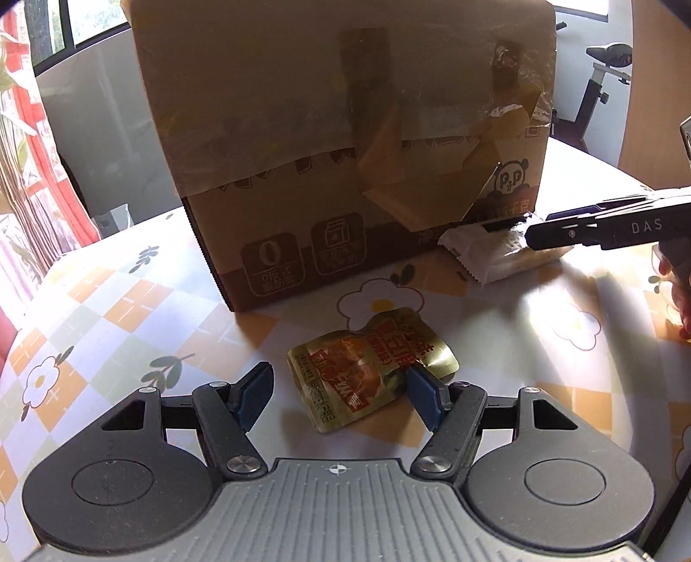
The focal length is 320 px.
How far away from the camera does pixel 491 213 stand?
24.7 cm

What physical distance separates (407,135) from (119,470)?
20.0 cm

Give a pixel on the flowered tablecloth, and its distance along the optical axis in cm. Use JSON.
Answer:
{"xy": [108, 311], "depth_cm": 24.1}

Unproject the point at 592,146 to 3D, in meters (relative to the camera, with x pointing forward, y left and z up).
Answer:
(1.035, -1.182, 0.676)

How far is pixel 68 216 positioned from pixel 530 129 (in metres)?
0.754

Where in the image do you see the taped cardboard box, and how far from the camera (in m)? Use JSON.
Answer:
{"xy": [346, 143], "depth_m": 0.167}

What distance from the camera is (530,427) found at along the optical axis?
0.067 m

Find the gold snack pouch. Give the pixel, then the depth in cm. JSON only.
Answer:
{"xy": [372, 368], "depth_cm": 14.9}

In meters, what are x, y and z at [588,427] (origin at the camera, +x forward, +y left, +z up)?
(0.061, -0.067, -0.036)

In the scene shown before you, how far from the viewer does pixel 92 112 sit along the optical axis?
0.839 metres

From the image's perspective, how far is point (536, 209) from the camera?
28.4cm

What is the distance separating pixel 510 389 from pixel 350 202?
14.5 cm

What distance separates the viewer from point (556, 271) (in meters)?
0.216

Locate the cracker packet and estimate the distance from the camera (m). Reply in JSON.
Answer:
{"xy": [497, 255], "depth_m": 0.198}

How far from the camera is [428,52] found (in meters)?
0.143

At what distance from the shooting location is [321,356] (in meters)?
0.157

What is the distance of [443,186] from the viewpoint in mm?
158

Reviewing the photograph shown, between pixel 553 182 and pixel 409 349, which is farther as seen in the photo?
pixel 553 182

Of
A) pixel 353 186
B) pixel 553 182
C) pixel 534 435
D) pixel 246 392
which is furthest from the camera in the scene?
pixel 553 182

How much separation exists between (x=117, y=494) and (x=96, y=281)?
33.3 cm

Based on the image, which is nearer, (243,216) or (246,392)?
(246,392)
